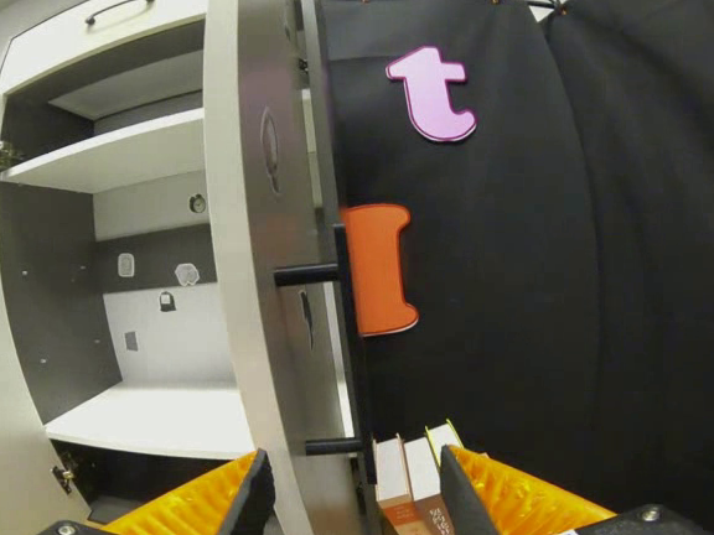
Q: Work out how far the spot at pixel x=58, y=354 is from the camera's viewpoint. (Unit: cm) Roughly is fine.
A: Approx. 54 cm.
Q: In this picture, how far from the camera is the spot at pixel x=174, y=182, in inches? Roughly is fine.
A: Approx. 27 in.
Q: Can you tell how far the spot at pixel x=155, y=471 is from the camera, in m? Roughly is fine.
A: Approx. 0.59 m.
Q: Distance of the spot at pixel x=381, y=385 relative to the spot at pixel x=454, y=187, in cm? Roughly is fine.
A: Approx. 54 cm.
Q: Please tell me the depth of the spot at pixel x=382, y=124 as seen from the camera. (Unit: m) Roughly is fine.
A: Approx. 0.85 m.
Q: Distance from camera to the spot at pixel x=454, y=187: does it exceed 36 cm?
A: Yes.
